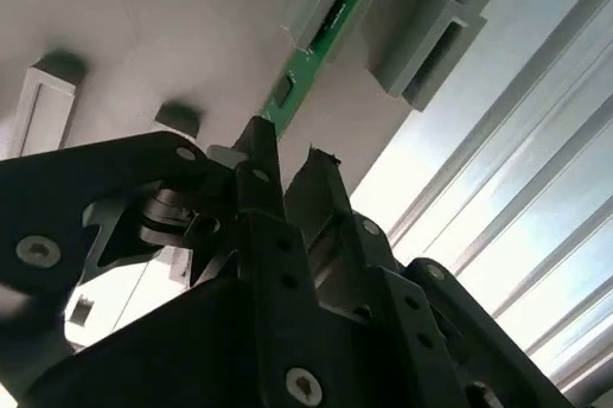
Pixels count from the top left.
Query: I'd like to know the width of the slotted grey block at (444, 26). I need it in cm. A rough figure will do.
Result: 2
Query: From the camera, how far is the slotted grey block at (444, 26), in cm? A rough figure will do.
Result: 15
